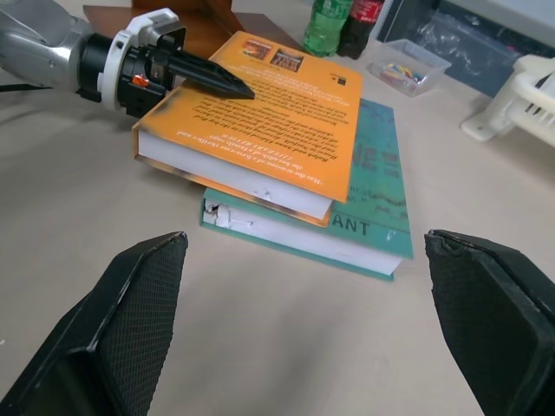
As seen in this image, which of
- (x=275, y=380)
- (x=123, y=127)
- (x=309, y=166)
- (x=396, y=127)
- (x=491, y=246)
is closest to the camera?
(x=491, y=246)

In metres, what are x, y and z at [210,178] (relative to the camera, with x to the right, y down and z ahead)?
(-0.048, -0.023, 0.262)

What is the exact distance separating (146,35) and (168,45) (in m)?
0.023

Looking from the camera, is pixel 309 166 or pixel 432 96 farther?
pixel 432 96

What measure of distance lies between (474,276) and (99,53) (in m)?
0.299

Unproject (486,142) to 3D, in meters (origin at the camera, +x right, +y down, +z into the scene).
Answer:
(0.315, -0.097, 0.499)

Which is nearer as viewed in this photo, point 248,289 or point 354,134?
point 248,289

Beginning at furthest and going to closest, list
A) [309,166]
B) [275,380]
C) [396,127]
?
[396,127]
[309,166]
[275,380]

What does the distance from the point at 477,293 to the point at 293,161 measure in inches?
7.66

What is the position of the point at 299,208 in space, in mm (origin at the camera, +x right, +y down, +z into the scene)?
(20, 0, 260)

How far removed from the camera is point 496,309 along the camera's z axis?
2.64 inches

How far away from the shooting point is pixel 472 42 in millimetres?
849

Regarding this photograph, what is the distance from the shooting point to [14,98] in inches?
12.68

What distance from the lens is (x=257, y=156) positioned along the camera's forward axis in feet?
0.828

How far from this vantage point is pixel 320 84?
13.92 inches

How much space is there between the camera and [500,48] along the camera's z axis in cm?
82.8

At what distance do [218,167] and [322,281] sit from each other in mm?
119

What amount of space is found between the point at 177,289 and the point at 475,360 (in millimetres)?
75

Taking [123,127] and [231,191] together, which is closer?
[231,191]

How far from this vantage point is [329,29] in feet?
1.726

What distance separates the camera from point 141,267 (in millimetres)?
74

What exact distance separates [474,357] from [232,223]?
0.217m

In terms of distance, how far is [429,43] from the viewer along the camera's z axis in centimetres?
89.0
